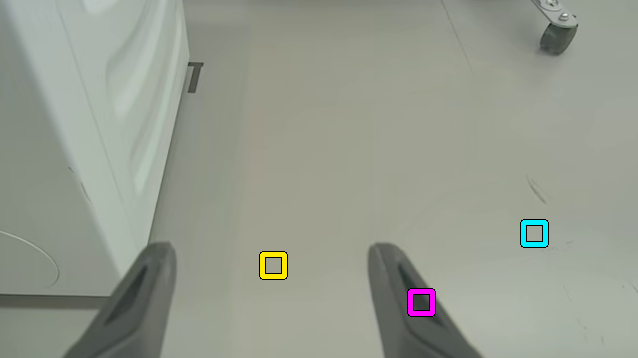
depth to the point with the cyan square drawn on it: 58.6 centimetres.
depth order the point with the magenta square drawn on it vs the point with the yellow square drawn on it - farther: The point with the yellow square drawn on it.
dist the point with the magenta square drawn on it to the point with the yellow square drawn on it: 42.5 centimetres.
